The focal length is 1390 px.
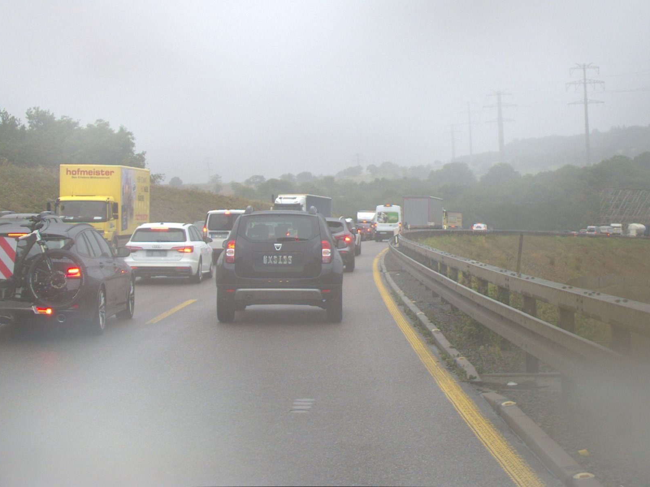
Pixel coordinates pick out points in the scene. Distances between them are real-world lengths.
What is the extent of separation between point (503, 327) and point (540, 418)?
5.98 m

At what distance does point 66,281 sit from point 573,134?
604 centimetres

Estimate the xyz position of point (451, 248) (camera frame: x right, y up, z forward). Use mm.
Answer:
(1458, -58, 16034)

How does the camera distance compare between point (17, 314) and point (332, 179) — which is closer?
point (17, 314)

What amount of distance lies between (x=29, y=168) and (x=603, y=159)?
656 cm

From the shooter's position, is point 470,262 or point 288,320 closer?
point 470,262

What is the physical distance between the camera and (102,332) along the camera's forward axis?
52.6ft

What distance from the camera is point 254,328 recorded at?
18.9 meters

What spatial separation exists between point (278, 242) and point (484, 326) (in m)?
4.11

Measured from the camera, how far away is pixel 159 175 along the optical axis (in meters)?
16.2

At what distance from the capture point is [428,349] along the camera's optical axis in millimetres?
16115

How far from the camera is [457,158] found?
16.1 metres

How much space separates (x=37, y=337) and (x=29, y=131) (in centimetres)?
236

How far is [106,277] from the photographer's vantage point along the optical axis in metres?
16.2

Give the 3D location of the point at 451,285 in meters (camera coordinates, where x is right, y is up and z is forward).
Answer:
(1.46, -0.48, 15.99)

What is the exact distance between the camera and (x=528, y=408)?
1045cm

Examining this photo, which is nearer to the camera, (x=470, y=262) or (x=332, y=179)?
(x=470, y=262)

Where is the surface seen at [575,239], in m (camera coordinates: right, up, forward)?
(2.85, 0.04, 15.90)

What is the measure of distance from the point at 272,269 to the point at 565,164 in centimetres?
473

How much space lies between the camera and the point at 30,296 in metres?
16.0

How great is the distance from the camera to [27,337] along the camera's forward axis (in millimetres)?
15926
